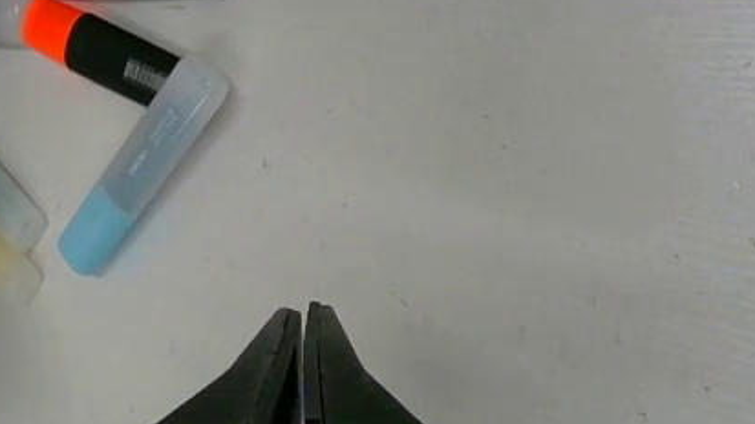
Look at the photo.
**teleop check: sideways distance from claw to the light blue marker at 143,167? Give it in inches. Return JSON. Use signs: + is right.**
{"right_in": -2.8}

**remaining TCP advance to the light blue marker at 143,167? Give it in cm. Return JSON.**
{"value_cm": 12.7}

